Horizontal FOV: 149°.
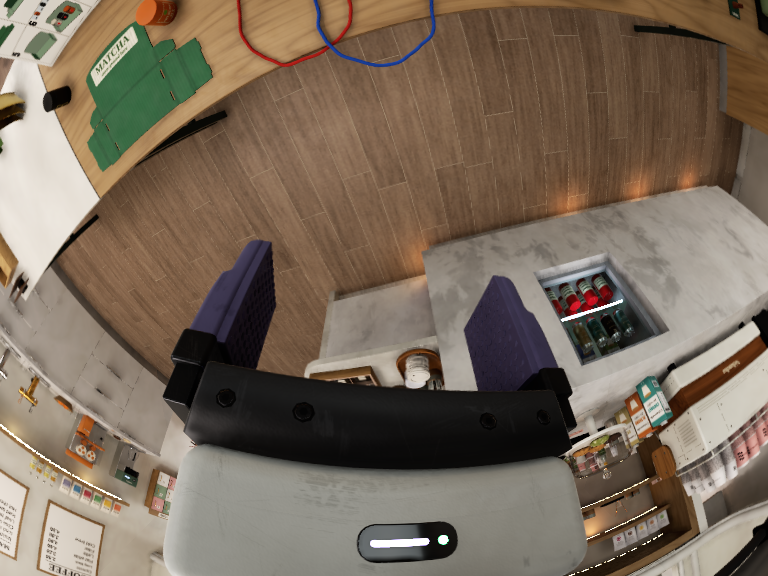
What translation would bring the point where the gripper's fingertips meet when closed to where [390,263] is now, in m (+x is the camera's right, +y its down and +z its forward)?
(0.039, -0.140, 1.536)

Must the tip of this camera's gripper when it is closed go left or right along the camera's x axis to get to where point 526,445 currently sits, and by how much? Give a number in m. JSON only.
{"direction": "right", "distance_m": 0.037}

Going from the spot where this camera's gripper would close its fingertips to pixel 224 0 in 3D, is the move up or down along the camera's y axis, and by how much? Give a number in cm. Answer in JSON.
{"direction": "up", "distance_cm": 49.5}

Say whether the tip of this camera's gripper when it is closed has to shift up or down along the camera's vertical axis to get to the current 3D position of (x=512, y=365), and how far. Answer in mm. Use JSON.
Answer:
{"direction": "down", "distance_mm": 27}

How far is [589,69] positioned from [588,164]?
1.701 ft

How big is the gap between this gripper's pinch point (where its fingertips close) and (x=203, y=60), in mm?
566

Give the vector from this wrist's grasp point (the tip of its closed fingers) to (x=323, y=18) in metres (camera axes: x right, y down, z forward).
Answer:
(-0.096, -0.439, 0.201)

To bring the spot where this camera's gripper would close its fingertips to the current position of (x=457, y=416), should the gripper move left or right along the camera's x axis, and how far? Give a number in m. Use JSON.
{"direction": "right", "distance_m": 0.019}

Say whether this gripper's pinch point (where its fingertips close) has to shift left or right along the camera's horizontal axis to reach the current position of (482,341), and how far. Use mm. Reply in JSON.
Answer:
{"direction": "right", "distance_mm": 46}

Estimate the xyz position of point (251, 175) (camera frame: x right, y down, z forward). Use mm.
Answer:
(-653, -554, 1287)

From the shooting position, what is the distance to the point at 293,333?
2070 millimetres

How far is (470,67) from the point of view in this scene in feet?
3.190

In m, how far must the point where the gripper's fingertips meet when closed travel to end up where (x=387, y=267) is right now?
1.559

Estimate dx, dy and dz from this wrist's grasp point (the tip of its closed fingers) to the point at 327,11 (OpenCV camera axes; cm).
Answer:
(-8.9, -44.8, 19.3)

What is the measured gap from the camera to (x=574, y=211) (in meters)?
1.418

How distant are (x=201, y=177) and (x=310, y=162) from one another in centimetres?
60.7

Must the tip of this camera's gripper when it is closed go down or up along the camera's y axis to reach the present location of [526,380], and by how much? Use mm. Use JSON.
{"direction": "down", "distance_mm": 30}

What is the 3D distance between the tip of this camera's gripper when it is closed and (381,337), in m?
1.298

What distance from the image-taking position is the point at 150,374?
94.06 inches

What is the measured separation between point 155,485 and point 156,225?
3.076 m
